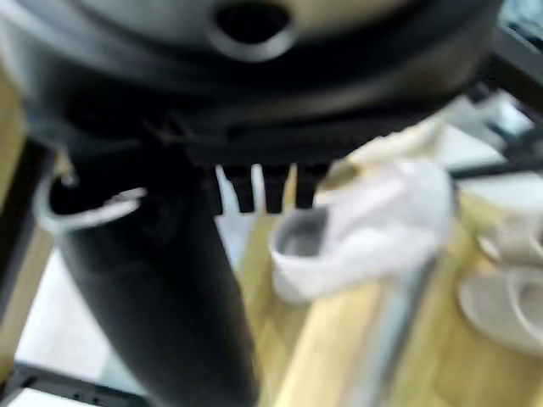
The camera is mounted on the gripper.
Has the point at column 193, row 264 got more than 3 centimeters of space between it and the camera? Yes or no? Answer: yes
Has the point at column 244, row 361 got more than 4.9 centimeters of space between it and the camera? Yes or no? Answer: yes
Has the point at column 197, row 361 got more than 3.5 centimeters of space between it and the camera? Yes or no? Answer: yes
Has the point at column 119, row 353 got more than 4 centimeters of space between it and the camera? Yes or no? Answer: yes
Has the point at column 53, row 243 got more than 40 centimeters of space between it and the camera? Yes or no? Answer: no
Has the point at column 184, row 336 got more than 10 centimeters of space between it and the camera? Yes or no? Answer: no
